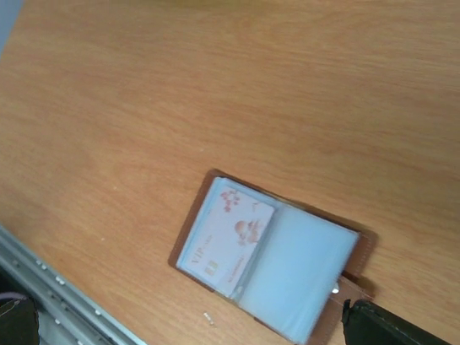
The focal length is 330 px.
Would the brown card holder near (350, 290) be cut away before the middle if you cropped the photo bit by bit from its right side?
(A) no (B) yes
(B) yes
Turning the image 90 degrees clockwise, in which half would the brown card holder near (350, 290) land, top or bottom?
(A) bottom (B) top
(A) bottom
